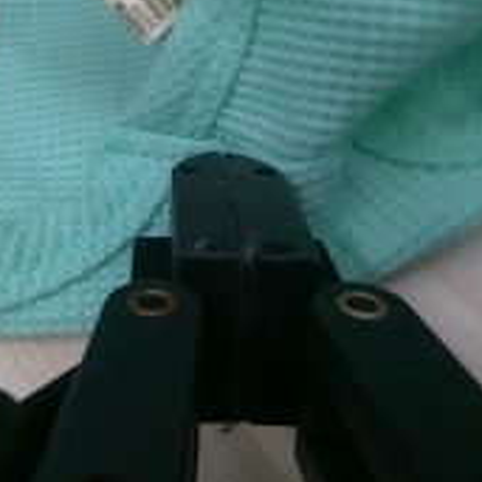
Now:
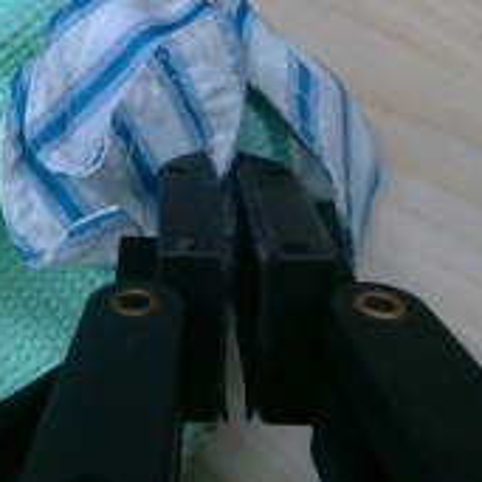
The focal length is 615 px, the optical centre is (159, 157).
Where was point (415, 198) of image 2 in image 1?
out of view
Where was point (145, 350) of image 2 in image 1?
on the gripper
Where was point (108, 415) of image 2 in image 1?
on the gripper
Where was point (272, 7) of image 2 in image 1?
out of view
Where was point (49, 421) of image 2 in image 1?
on the gripper
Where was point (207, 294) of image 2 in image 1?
on the gripper
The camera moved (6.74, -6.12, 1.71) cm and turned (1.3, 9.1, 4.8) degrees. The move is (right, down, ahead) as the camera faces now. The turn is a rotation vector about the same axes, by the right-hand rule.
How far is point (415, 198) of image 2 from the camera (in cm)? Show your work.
Same point in image 1: out of view, so can't triangulate
Estimated depth ≈ 13.1 cm
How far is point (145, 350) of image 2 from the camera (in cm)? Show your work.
Same point in image 1: it moves with the camera, so can't triangulate
Estimated depth ≈ 6.0 cm
